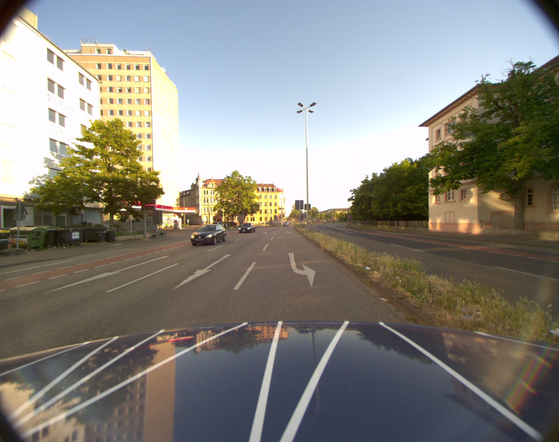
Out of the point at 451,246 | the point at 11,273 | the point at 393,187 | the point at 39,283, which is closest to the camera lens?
the point at 39,283

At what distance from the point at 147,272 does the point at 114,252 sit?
27.7 ft

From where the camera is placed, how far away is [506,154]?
40.1 ft

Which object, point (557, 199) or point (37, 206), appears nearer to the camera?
point (37, 206)

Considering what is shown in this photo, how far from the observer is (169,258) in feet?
31.2

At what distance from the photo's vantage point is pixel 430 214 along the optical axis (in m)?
23.0

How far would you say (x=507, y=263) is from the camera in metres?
7.21

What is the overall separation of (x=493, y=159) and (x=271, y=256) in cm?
1730

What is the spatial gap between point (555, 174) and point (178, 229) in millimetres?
46316

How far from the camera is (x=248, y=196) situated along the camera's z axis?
188 feet

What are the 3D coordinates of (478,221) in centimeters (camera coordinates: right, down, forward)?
(1750, -15, 1738)

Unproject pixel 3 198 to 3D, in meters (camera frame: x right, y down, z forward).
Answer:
(-21.08, -1.85, 14.92)

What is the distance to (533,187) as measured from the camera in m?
16.4

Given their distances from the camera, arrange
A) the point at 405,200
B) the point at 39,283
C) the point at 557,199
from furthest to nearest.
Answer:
the point at 405,200 > the point at 557,199 > the point at 39,283

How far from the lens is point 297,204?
183 ft

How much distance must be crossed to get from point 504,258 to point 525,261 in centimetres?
60

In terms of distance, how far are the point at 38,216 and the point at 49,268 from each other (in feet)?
47.5

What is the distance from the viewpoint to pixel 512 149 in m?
11.9

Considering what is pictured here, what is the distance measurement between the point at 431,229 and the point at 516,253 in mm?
14854

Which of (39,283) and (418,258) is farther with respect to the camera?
(418,258)

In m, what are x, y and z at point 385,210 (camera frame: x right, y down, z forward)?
(16.76, -2.09, 31.31)

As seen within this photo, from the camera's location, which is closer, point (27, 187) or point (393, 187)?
point (27, 187)

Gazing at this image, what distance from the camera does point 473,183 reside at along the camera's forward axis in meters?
17.7
